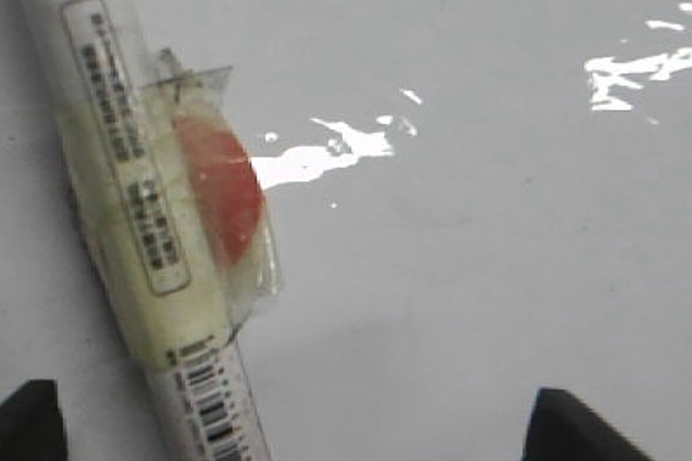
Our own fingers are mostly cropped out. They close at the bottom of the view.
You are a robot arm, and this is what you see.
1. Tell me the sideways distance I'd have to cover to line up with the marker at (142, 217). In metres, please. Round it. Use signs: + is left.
0.02
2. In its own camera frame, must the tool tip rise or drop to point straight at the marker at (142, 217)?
up
